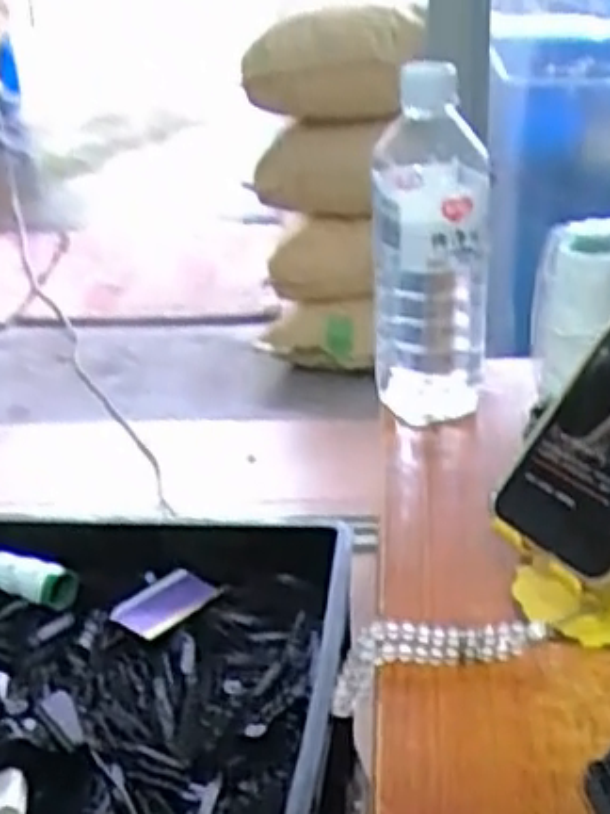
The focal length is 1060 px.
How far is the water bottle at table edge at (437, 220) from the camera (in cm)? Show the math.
Opposite edges: (428, 59), (428, 424)
Physical size ≈ 22.2 cm
Apparent size = 424 − 59 = 365 px
Depth = focal length × physical size ÷ apparent size = 1060 × 22.2 ÷ 365 = 64.5 cm
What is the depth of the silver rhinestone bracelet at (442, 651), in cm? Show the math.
Opposite edges: (332, 713), (550, 631)
Physical size ≈ 10.3 cm
Apparent size = √((550 − 332)² + (713 − 631)²) = 233 px
Depth = focal length × physical size ÷ apparent size = 1060 × 10.3 ÷ 233 = 46.9 cm
